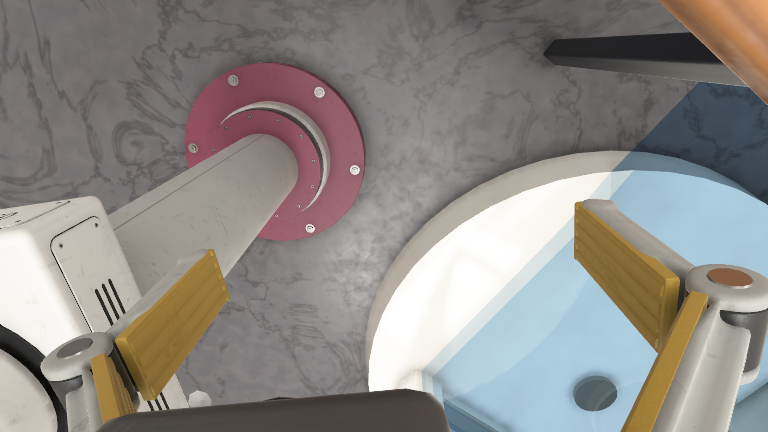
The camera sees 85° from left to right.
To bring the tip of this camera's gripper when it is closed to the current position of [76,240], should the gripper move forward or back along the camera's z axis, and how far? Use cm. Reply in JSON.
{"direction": "forward", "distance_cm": 14.4}

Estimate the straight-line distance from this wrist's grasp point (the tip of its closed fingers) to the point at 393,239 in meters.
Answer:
1.069

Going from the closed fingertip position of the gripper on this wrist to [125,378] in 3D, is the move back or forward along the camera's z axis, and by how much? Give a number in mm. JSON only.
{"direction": "back", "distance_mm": 47}

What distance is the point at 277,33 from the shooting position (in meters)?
1.043

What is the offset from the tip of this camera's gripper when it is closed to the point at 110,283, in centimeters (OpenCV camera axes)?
(-22.6, 4.0, 17.2)

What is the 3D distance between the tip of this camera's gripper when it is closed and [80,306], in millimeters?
273

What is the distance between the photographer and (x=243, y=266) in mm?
1293

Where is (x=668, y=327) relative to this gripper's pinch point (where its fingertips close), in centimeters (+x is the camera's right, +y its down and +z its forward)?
(7.3, 1.5, -6.0)

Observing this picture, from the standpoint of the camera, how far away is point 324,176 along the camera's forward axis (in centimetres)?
107.2

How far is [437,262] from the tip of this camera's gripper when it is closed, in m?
0.953

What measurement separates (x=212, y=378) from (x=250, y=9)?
1.187 meters

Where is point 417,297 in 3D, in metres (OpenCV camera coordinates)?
(0.091, 0.222, 1.147)

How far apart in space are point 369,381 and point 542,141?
0.855 metres

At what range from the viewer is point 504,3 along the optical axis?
999 mm

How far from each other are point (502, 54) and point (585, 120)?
0.919 ft

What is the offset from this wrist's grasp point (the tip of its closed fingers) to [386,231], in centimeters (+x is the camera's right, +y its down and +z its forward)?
(0.4, 3.1, 105.9)

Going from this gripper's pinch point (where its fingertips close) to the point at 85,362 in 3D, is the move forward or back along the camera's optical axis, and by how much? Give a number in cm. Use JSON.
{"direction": "back", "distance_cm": 5.9}

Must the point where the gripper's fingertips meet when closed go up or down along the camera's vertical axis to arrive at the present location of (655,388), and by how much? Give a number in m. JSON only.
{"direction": "down", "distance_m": 0.017}

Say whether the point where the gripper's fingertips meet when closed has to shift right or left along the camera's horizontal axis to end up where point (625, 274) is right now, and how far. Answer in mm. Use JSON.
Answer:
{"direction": "right", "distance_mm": 70}

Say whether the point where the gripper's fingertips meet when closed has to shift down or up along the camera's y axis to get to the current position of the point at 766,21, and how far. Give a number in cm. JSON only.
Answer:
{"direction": "up", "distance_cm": 13.9}
